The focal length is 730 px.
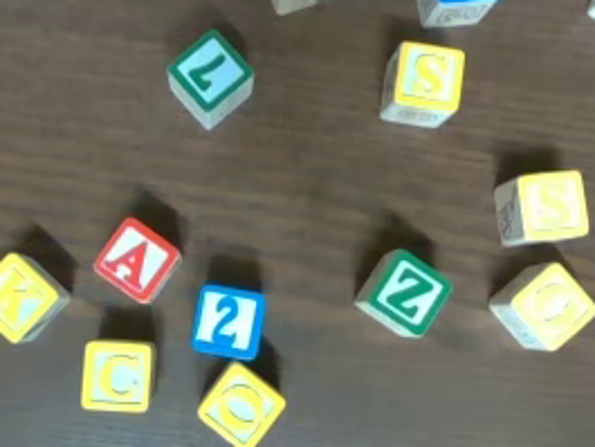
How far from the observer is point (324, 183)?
368mm

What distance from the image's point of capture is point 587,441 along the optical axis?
36.6 cm

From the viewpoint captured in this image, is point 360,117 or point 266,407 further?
point 360,117

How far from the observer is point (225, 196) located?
0.361 m

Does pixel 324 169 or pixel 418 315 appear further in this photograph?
pixel 324 169

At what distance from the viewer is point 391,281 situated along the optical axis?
335 mm

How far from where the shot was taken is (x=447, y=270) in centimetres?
36.9

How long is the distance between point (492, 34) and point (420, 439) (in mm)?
206

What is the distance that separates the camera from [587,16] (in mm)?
394

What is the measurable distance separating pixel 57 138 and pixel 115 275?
0.084 metres

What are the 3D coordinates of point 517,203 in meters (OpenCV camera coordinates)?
(0.101, -0.009, 0.352)

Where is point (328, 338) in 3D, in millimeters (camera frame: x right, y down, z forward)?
(14, 56, 358)

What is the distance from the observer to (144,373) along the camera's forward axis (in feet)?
1.038

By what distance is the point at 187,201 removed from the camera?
1.177 ft

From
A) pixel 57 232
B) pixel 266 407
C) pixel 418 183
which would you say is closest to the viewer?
pixel 266 407

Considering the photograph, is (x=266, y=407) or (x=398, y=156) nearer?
(x=266, y=407)

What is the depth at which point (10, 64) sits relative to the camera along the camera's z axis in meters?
0.358

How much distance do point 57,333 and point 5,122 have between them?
0.109 m

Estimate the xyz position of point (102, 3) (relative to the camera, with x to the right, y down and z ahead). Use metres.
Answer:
(-0.100, -0.112, 0.367)

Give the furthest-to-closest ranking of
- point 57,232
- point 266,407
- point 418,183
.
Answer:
point 418,183 → point 57,232 → point 266,407

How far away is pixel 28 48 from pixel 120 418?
19.1 centimetres

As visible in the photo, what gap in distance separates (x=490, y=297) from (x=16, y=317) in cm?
22.6

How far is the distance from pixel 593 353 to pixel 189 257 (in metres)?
0.204
